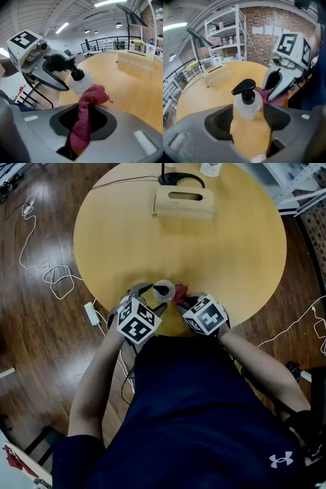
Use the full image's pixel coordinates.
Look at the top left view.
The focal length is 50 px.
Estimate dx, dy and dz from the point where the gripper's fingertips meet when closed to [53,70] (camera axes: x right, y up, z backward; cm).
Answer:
(-9.6, 8.5, -4.1)

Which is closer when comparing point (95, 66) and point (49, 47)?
point (49, 47)

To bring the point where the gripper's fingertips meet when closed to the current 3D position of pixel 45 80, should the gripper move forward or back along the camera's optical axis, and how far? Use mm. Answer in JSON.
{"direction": "back", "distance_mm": 26}

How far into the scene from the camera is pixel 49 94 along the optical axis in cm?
168.6

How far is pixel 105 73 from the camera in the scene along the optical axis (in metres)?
0.264

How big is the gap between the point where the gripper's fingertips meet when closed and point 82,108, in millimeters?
18

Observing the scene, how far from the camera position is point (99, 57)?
1.574ft

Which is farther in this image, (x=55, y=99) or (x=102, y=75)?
(x=55, y=99)

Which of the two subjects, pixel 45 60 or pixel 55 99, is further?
pixel 55 99

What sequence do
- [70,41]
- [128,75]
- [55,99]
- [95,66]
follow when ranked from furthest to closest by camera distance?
1. [70,41]
2. [55,99]
3. [95,66]
4. [128,75]

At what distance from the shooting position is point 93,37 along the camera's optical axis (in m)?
3.727

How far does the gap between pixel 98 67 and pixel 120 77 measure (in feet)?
0.595

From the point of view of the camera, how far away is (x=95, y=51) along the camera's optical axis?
2946mm

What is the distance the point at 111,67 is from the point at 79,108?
319 millimetres

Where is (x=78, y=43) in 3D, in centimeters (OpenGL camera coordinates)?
(-32.3, 383.9, -411.6)

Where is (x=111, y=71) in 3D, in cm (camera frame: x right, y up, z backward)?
(18.1, 5.6, -25.2)

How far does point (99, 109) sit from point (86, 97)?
0.132 ft

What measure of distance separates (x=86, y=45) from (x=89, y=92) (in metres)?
4.543

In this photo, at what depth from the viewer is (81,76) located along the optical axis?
0.111m

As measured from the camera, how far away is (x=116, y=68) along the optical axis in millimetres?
258

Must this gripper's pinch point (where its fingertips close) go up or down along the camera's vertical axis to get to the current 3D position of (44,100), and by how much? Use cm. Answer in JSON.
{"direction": "down", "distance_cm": 68.4}

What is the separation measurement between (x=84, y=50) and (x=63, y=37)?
89.77 inches

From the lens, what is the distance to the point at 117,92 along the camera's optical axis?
164mm

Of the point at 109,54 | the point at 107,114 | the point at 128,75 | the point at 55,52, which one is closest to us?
the point at 107,114

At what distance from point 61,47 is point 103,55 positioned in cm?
430.0

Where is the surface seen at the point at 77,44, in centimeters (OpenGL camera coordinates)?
(-44.4, 367.8, -408.3)

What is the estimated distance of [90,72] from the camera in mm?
329
